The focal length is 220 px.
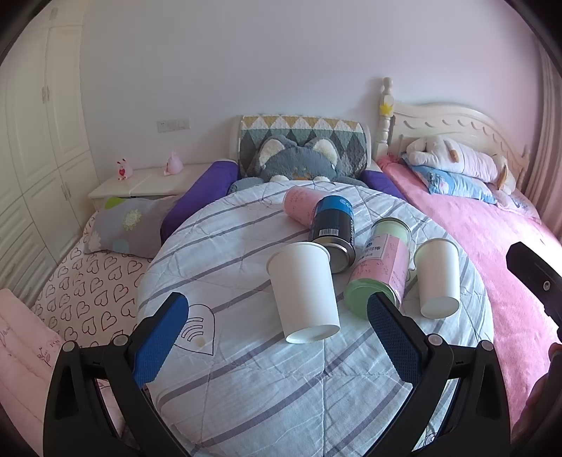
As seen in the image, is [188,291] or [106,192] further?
[106,192]

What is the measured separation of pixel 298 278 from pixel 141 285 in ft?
0.720

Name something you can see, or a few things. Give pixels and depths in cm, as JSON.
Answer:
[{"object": "pink-and-green jar", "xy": [381, 267], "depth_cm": 19.8}, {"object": "round tabletop", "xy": [246, 404], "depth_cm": 14.2}, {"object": "pink tube", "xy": [299, 207], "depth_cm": 33.5}, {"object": "blue-black can", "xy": [333, 229], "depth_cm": 25.6}, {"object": "grey plush cat", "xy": [299, 162], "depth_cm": 90.3}]

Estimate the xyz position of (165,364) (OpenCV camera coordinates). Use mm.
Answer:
(-110, 133, 165)

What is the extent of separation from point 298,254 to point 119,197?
4.259ft

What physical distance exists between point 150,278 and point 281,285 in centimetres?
18.6

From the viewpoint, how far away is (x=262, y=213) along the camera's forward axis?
386 millimetres

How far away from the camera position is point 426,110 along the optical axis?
2.963 feet

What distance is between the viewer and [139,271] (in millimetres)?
794

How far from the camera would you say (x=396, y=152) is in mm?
1096

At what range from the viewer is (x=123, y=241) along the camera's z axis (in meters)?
0.852

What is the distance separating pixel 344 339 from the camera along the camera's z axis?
19.7 centimetres

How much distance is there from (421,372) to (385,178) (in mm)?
1010

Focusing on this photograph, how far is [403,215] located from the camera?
0.387 meters

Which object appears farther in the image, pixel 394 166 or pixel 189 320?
pixel 394 166

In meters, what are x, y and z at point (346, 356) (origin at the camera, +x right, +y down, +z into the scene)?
(0.069, 0.123, 0.181)

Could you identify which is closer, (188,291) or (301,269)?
(301,269)

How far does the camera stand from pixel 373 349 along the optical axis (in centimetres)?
18.3
